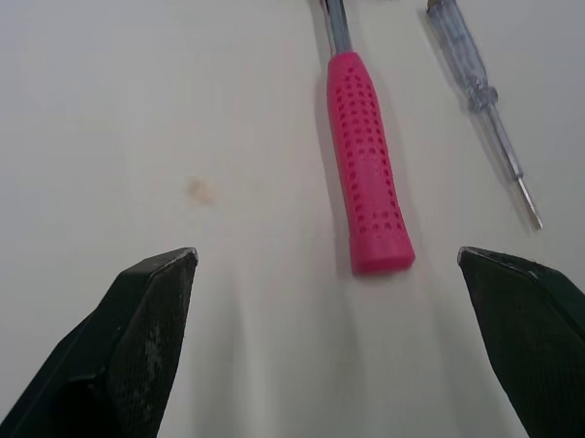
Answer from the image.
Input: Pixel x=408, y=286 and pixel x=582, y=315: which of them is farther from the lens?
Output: Of pixel x=408, y=286 and pixel x=582, y=315, the more remote from the camera is pixel x=408, y=286.
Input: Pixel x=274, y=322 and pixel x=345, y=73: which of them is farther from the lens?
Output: Of pixel x=274, y=322 and pixel x=345, y=73, the more remote from the camera is pixel x=345, y=73.
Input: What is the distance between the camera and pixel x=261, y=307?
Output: Relative to the camera, pixel x=261, y=307 sits at a depth of 0.140 m.
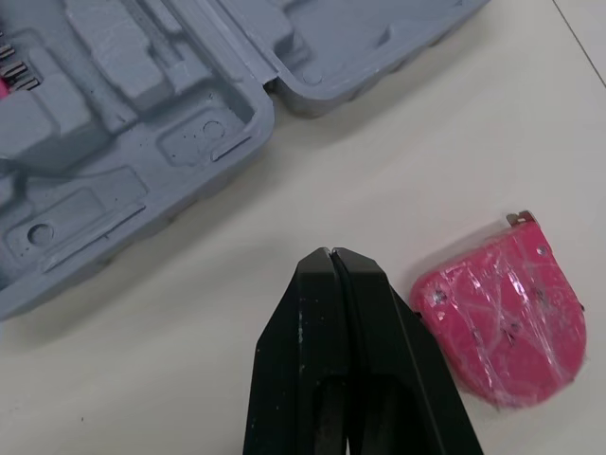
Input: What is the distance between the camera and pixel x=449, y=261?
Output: Relative to the camera, pixel x=449, y=261 sits at a depth of 0.146 m.
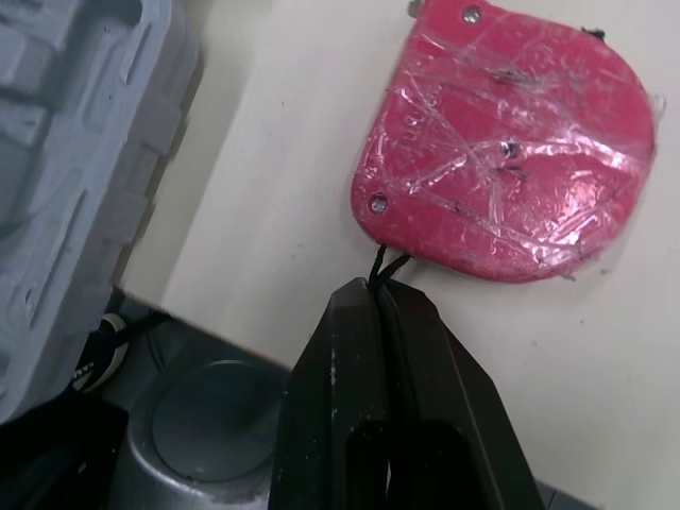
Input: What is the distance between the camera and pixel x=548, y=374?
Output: Relative to the camera, pixel x=548, y=374 sits at a depth of 0.096 m.
